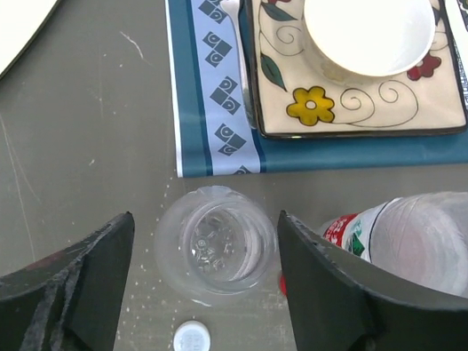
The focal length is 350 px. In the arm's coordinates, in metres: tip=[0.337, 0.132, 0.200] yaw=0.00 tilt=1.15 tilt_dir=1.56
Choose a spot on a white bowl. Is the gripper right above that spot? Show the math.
White bowl: at (368, 15)
Spot straight below the gripper: (204, 248)
Error right in the image ≈ 0.155 m
Error up in the image ≈ 0.217 m
Image right, in the arm's axes = (cos(yaw), sin(yaw)) = (cos(0.00), sin(0.00)) = (1.000, 0.000)
Image up, in the arm's axes = (-sin(yaw), cos(yaw)) = (0.000, 1.000)
Move = error right × image right + error up × image up = 0.155 × (1.000, 0.000) + 0.217 × (0.000, 1.000) = (0.155, 0.217) m
Target = tip + move = (0.337, 0.132) + (0.155, 0.217) = (0.492, 0.349) m
Distance to move = √(0.155² + 0.217²) = 0.267 m
Lined up (within 0.02 m)? 0.267 ≥ 0.02, so no
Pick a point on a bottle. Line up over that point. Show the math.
Bottle: at (437, 239)
Spot straight below the gripper: (204, 248)
Error right in the image ≈ 0.113 m
Error up in the image ≈ -0.006 m, after correcting for the viewing angle (in raw pixels, the point is above the landing spot)
Image right, in the arm's axes = (cos(yaw), sin(yaw)) = (cos(0.00), sin(0.00)) = (1.000, 0.000)
Image up, in the arm's axes = (-sin(yaw), cos(yaw)) = (0.000, 1.000)
Move = error right × image right + error up × image up = 0.113 × (1.000, 0.000) + (-0.006) × (0.000, 1.000) = (0.113, -0.006) m
Target = tip + move = (0.337, 0.132) + (0.113, -0.006) = (0.450, 0.126) m
Distance to move = √(0.113² + (-0.006)²) = 0.113 m
Already lined up (within 0.02 m)? 0.113 ≥ 0.02, so no
